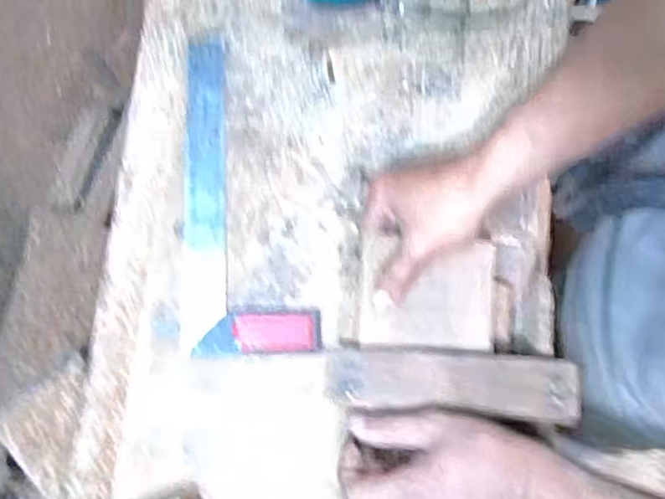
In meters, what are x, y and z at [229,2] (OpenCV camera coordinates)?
(-0.100, -0.239, 0.635)

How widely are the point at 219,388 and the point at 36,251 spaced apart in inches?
25.09

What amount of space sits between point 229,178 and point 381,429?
27.9cm

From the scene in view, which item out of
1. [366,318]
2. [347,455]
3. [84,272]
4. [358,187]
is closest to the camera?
[347,455]

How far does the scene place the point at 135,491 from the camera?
0.586 meters

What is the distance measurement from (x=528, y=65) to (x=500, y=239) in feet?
0.600

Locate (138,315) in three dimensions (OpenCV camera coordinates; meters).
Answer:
(-0.182, 0.062, 0.614)

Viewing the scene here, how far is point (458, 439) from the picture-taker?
45.0 cm

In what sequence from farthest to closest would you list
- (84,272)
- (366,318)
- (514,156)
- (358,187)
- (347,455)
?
(84,272) → (358,187) → (366,318) → (347,455) → (514,156)

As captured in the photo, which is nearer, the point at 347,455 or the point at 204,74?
the point at 347,455

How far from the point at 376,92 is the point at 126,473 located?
421mm

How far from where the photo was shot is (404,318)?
51.3 cm

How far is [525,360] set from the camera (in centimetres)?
49.6

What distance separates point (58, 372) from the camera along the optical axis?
77.3 centimetres

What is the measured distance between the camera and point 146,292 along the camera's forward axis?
0.615 meters

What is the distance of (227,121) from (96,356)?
0.258m

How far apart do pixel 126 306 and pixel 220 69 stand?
247 mm

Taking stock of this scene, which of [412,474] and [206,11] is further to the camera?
[206,11]

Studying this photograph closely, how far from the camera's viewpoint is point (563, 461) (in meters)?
0.427

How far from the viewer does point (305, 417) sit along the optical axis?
597 mm

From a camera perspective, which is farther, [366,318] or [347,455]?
[366,318]

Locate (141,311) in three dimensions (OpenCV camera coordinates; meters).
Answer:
(-0.178, 0.058, 0.613)

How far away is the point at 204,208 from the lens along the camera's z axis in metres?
0.618
